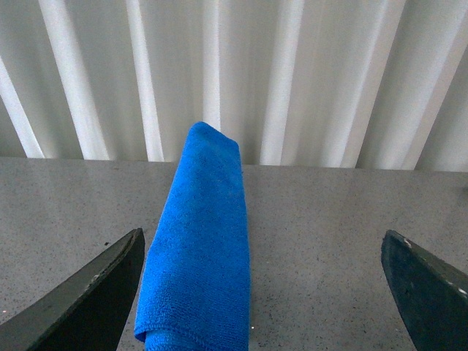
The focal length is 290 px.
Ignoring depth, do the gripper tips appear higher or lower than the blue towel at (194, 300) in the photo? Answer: higher
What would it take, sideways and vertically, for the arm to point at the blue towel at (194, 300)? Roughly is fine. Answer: left 4 centimetres, then down 13 centimetres
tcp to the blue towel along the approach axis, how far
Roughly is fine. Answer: 7 centimetres
